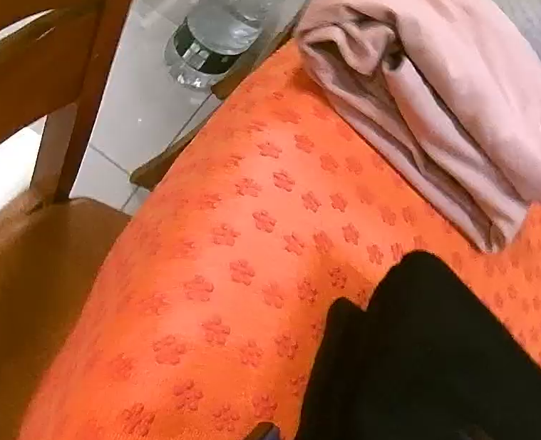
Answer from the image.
Input: How far does the folded pink garment near 450,95 lie from the point of view of this shot? Use centimetres.
Output: 28.0 centimetres.
Input: Need depth of the surface at 266,365 from the camera. Use centimetres.
Output: 21.2 centimetres.
Input: Estimate how far from the lens the surface at 499,279 is. Use centimetres.
Output: 33.7 centimetres.
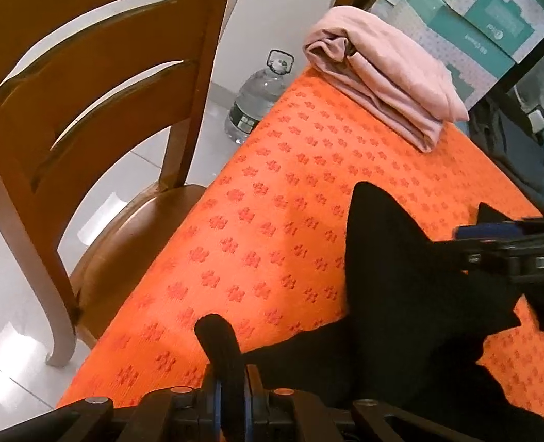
Input: How far does the surface at 295,254 lie from the point of view of this shot? Use centimetres.
Output: 26.6 centimetres.
Input: Need depth of the bench near 278,210 from the camera. Use centimetres.
Output: 28.2 centimetres.
Input: Estimate how far from the lens the surface at 63,355 is. Use centimetres.
Output: 66.7 centimetres.
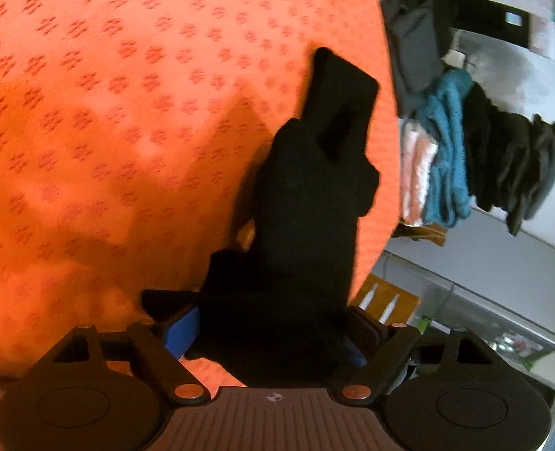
Input: How far does the black garment near 309,205 lie from the point of view of this shot? Use centimetres.
Output: 18.3 centimetres.
Input: Need depth of the orange cloth near 107,129 from the camera. Use centimetres.
Output: 13.4 centimetres.
Input: Estimate how far from the lens the surface at 367,303 is. Use centimetres.
Output: 120.8 centimetres.
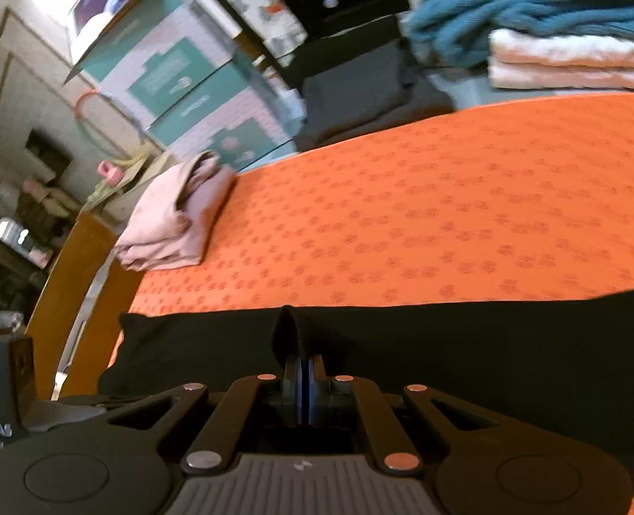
Input: How far does the black garment near 493,359 lie from the point of view of this shot? Use centimetres.
Output: 17.6 centimetres.
Input: Need depth of the surface at 418,341 from the camera. Use centimetres.
Output: 20.8 centimetres.
Input: Estimate how far from the lens the surface at 340,152 is. Use centimetres.
Output: 38.8 centimetres.
